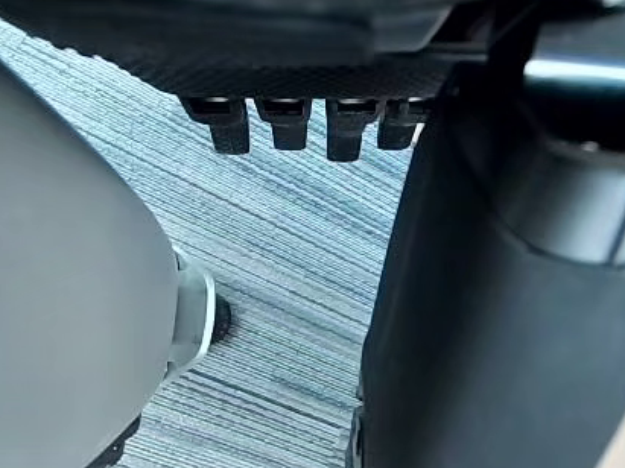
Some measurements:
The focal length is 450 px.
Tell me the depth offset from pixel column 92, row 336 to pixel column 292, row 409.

16.5 inches

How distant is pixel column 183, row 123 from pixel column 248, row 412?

12.9 inches

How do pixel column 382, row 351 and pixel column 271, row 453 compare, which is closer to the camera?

Pixel column 382, row 351

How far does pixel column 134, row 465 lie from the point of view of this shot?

17.8 inches

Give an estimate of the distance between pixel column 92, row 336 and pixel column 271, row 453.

18.1 inches

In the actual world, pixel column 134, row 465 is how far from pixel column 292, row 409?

6.5 inches

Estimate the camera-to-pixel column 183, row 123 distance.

20.2 inches

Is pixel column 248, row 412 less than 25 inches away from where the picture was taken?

Yes

